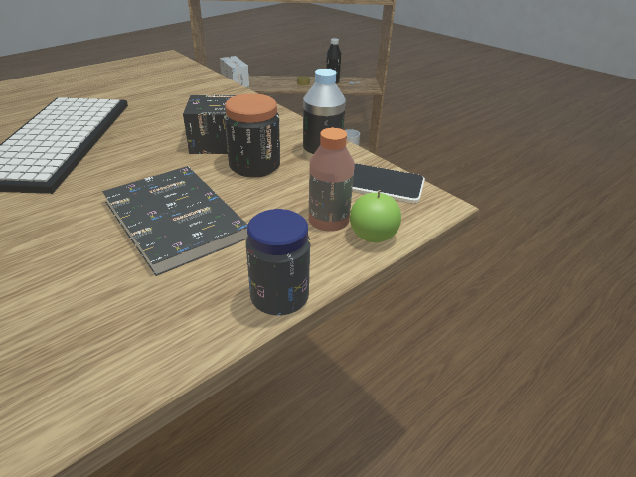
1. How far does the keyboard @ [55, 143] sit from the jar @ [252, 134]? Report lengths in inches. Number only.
12.8
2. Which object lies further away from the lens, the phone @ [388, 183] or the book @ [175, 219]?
phone
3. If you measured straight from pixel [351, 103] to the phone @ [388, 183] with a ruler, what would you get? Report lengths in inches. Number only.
75.5
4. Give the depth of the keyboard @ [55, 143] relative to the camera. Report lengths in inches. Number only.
27.7
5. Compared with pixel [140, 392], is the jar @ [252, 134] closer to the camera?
no
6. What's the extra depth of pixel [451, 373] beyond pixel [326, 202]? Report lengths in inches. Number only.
22.9
